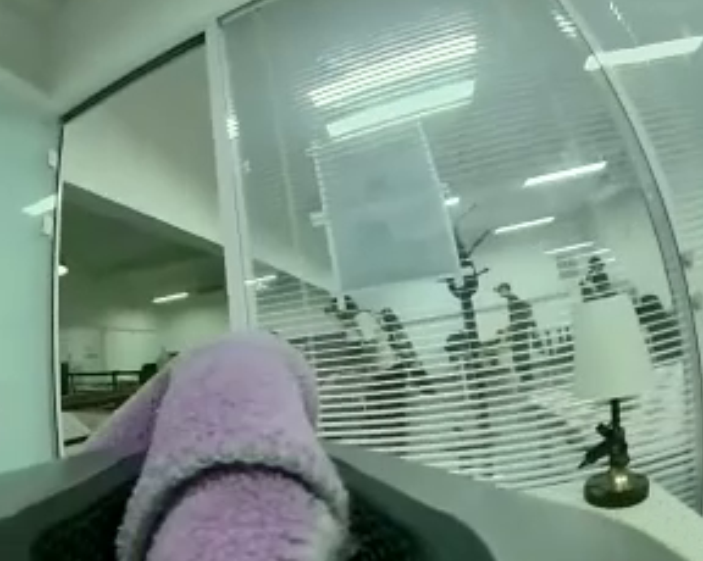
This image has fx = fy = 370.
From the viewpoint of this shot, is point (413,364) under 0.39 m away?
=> No.
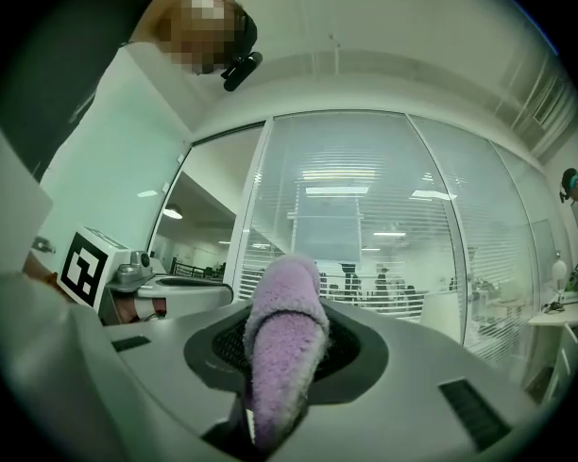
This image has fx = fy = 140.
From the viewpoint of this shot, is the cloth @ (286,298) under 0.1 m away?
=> Yes.
